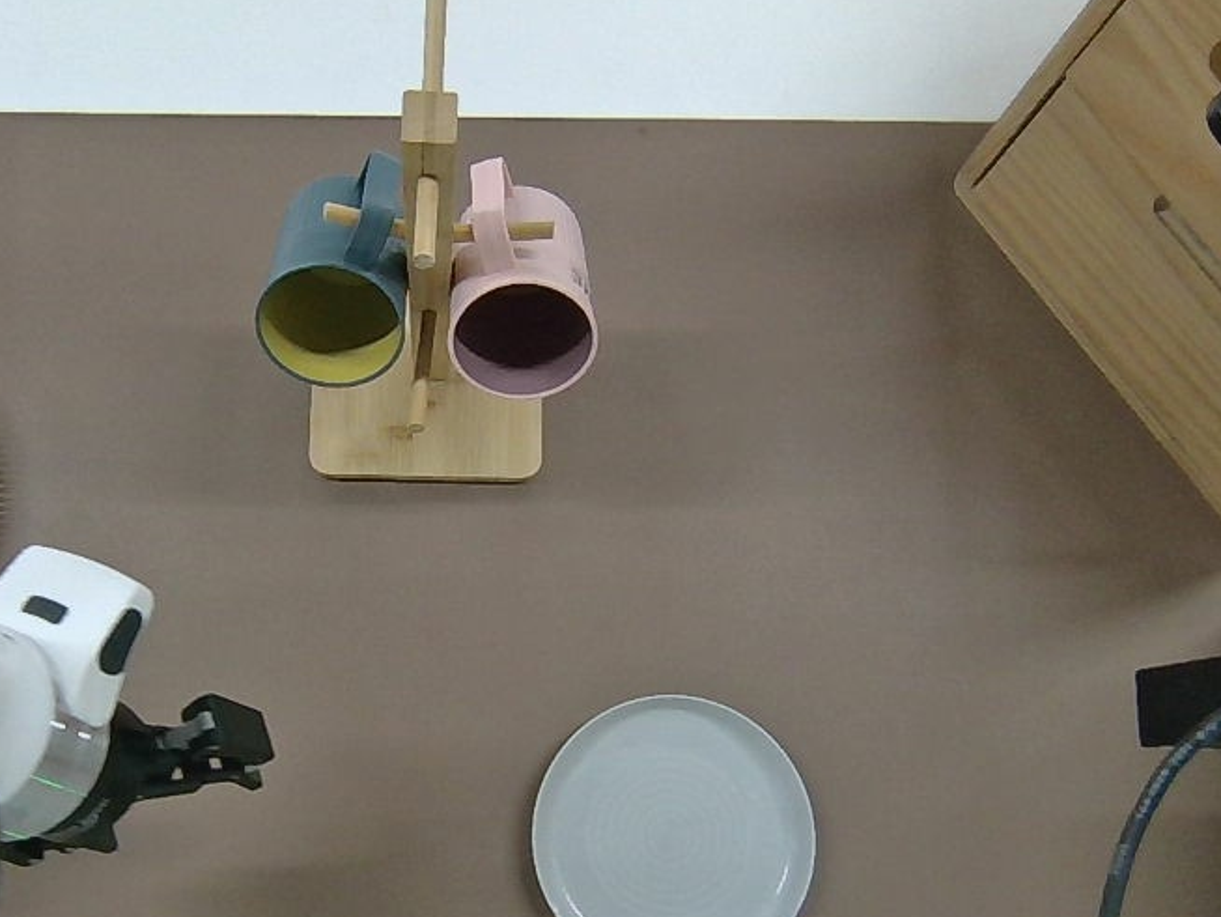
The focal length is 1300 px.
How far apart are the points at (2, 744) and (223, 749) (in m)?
0.157
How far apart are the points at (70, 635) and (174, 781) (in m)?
0.131
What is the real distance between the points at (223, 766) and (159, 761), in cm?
4.9
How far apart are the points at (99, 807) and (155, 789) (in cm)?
5.6
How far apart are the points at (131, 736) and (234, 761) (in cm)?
8.4
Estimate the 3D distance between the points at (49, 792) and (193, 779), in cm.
12.8
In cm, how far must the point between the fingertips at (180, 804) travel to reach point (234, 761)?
7.3
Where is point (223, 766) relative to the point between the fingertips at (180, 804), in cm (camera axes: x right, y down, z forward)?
3.6, -2.9, -5.8
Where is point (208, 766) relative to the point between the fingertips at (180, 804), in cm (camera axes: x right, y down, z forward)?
2.9, -2.9, -6.3
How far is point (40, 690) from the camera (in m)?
0.527
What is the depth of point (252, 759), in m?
0.680
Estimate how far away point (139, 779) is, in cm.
61.9
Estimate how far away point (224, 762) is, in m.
0.689
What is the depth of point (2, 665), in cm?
50.9
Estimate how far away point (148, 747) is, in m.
0.628
